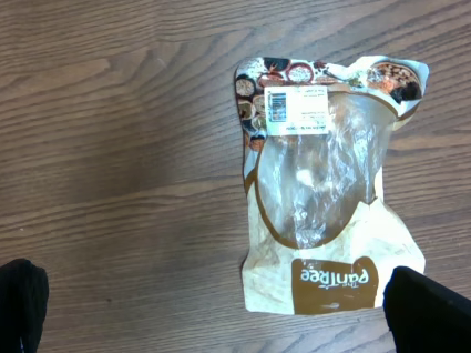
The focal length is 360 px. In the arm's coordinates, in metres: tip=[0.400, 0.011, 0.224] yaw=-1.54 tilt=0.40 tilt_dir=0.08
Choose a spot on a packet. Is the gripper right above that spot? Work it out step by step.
Packet: pixel (323, 110)
Going straight down, the gripper lands at: (214, 177)
Offset right in the image ≈ 0.083 m
Offset up in the image ≈ 0.058 m
Image right, in the arm's axes = (cos(yaw), sin(yaw)) = (cos(-1.54), sin(-1.54)) = (0.031, -1.000)
Image up, in the arm's axes = (-sin(yaw), cos(yaw)) = (1.000, 0.031)
Move = offset right · image right + offset up · image up = 0.083 · (0.031, -1.000) + 0.058 · (1.000, 0.031) = (0.061, -0.081) m
Target = tip + move = (0.400, 0.011) + (0.061, -0.081) = (0.461, -0.070) m
Length of the move = √(0.061² + (-0.081)²) = 0.101 m
Lined up (within 0.02 m)? 0.101 ≥ 0.02, so no
